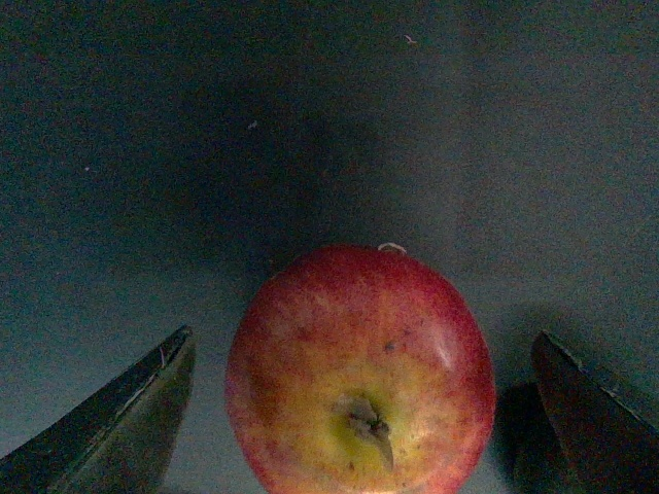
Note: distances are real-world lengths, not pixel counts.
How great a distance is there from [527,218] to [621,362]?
6.7 centimetres

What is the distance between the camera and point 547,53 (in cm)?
16.4

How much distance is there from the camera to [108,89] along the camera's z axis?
0.538 ft

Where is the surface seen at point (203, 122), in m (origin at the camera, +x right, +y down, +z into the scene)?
(-0.051, -0.052, 0.164)

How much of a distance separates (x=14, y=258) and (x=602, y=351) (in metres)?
0.236

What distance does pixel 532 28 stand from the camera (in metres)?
0.164

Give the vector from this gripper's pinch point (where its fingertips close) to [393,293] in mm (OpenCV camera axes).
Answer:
(8, -12, 2)

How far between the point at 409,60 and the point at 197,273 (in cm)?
12.0

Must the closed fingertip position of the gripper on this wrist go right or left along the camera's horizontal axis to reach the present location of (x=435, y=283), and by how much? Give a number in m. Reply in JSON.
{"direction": "right", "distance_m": 0.021}

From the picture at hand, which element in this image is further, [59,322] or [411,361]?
[59,322]

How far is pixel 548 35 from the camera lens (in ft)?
0.539

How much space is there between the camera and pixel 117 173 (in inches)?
6.42

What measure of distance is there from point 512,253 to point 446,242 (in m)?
0.026

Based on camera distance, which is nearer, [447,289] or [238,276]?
[447,289]

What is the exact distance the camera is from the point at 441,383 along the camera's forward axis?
0.094 m

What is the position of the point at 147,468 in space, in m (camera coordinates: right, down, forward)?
(-0.035, 0.042, 0.079)

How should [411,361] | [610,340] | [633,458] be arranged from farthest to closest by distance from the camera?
1. [610,340]
2. [411,361]
3. [633,458]

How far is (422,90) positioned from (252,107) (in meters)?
0.068

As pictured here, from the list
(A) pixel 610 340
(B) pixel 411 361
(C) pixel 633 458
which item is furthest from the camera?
(A) pixel 610 340

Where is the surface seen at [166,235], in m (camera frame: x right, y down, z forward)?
(-0.065, -0.007, 0.162)

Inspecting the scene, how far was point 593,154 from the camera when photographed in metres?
0.162

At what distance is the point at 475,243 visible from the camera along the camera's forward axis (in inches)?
6.32

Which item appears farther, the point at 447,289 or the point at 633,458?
the point at 447,289

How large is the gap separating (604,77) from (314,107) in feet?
0.385

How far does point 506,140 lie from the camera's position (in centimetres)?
16.2

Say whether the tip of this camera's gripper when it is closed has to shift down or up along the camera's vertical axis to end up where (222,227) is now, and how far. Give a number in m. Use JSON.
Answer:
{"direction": "up", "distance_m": 0.032}

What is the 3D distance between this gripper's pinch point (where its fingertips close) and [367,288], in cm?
1.4
